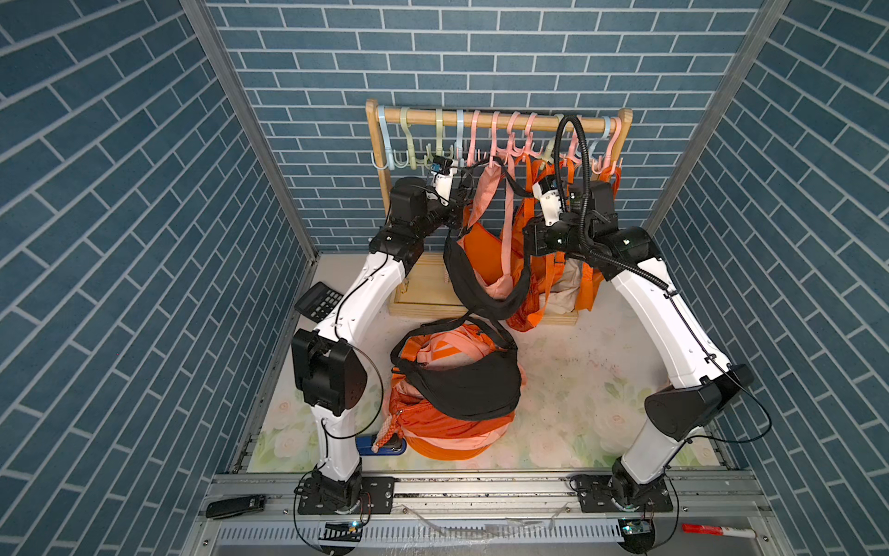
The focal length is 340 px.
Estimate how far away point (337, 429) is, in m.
0.563
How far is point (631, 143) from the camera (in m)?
0.957
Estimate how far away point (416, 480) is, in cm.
78.4
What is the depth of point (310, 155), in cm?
97.9
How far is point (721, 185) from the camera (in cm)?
88.1
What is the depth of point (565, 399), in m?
0.899
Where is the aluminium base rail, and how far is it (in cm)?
(715, 516), 77.3 cm
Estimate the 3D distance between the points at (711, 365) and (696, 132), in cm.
76.1
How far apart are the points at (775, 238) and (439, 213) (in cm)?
71.1
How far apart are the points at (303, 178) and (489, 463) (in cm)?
94.4
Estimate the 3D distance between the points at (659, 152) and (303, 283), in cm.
120.9
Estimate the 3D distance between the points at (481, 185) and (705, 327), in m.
0.721
